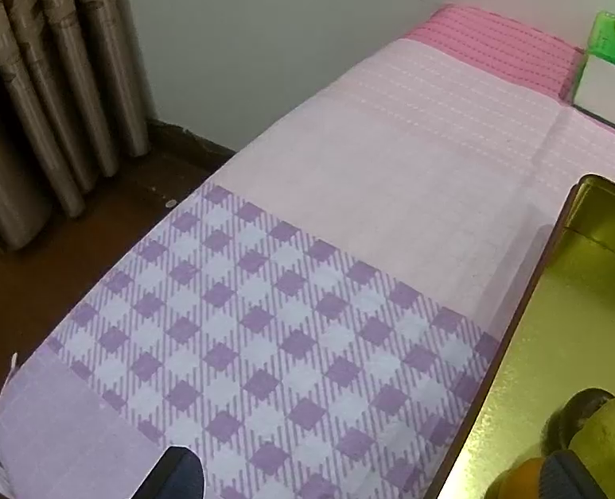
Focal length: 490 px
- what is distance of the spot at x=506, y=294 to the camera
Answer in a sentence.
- Along the camera's viewing axis, the spot at x=506, y=294 is 23.8 cm out.
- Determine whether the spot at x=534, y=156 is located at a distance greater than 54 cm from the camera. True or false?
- false
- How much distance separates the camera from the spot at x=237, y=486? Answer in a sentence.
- In camera coordinates, the spot at x=237, y=486 has a depth of 18.3 cm.
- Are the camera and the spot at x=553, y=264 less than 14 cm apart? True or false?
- false
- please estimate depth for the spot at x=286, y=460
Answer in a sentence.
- The depth at the spot at x=286, y=460 is 19.0 cm.
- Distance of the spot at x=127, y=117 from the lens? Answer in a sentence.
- In camera coordinates, the spot at x=127, y=117 has a depth of 97.5 cm.
